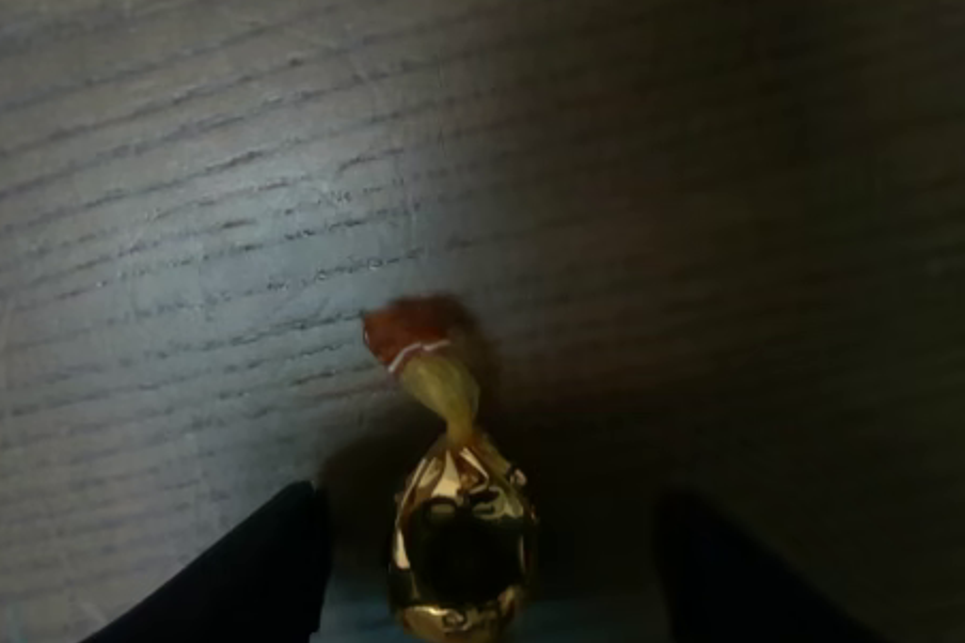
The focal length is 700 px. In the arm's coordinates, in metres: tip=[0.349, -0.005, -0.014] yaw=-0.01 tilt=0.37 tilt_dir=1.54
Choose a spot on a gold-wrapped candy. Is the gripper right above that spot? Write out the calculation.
Gold-wrapped candy: pixel (460, 567)
Going straight down, the gripper lands at: (504, 488)
Gap right in the image ≈ -0.006 m
Gap up in the image ≈ -0.005 m
Image right, in the arm's axes = (cos(yaw), sin(yaw)) = (cos(-0.01), sin(-0.01)) = (1.000, -0.010)
Image up, in the arm's axes = (-sin(yaw), cos(yaw)) = (0.010, 1.000)
Move = gap right × image right + gap up × image up = -0.006 × (1.000, -0.010) + (-0.005) × (0.010, 1.000) = (-0.006, -0.005) m
Target = tip + move = (0.349, -0.005) + (-0.006, -0.005) = (0.343, -0.010) m
Length of the move = √((-0.006)² + (-0.005)²) = 0.008 m
Lined up (within 0.02 m)? 0.008 < 0.02, so yes
